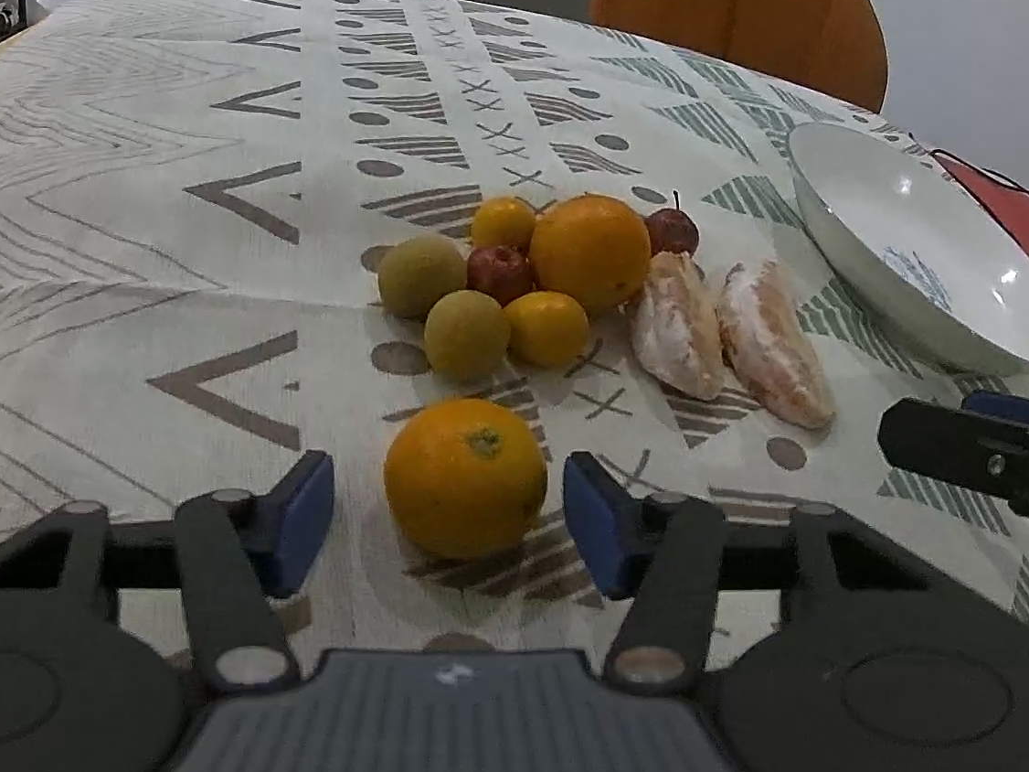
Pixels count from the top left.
Input: Measure the width of the orange at (467, 468) from the image. Measure in cm.
Output: 3.7 cm
Input: Find the depth of the orange at (467, 468). Measure in cm.
Output: 14.5 cm
